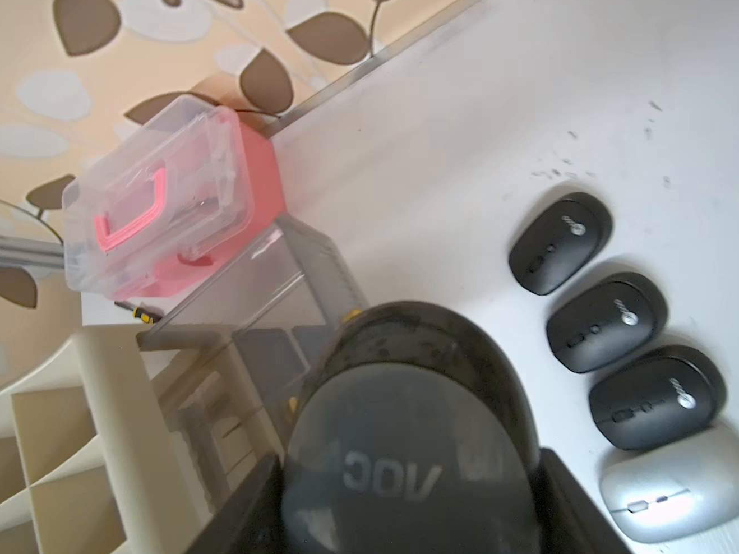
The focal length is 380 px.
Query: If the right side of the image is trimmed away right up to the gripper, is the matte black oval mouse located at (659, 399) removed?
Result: yes
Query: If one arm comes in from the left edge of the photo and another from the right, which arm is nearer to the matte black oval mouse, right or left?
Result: right
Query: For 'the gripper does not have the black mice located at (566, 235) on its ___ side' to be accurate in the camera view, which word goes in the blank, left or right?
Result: left
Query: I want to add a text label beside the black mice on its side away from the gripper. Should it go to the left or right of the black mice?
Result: right
